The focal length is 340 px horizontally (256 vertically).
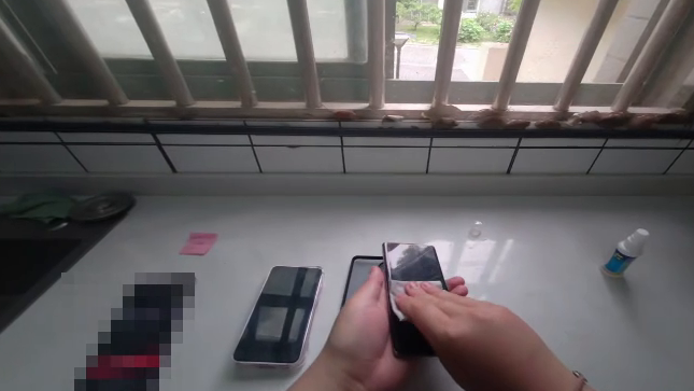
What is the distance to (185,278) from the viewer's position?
0.517m

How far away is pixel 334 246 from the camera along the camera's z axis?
0.553m

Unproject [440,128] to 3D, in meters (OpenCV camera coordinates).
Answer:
(0.152, -0.144, 0.535)

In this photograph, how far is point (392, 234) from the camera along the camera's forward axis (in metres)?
0.570

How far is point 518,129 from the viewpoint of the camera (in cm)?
52.4

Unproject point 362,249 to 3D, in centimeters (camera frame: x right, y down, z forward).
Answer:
(2.6, 10.6, 54.6)

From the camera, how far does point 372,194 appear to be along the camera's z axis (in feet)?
2.118

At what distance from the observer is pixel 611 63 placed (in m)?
0.644

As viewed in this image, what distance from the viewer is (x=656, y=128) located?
19.42 inches

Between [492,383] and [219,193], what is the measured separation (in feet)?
1.902

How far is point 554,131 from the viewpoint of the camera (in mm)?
520

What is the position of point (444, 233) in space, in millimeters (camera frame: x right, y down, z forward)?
(158, 82, 562)

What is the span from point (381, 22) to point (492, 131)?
0.932ft

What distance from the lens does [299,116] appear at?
553mm
